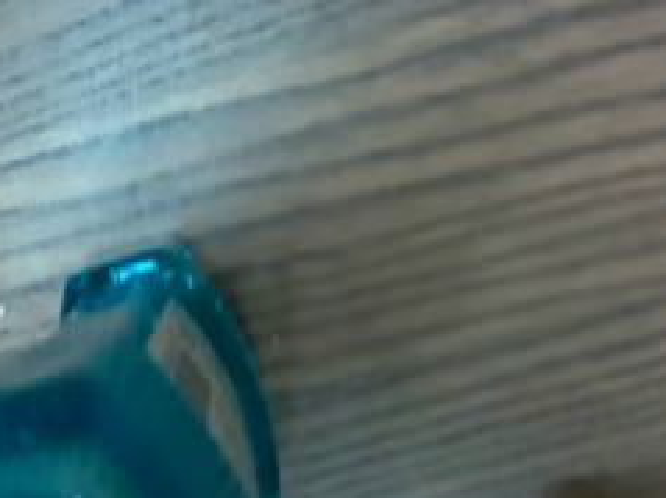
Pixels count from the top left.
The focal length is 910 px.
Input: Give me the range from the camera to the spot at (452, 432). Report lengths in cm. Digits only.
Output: 21.8
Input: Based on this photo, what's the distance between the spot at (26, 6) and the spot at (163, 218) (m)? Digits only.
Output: 0.055
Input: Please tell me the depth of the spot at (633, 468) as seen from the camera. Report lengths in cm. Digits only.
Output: 22.3
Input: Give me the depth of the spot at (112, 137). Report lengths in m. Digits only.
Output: 0.200
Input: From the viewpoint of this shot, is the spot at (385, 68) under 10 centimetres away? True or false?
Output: false
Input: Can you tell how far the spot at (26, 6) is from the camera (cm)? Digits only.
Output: 19.4
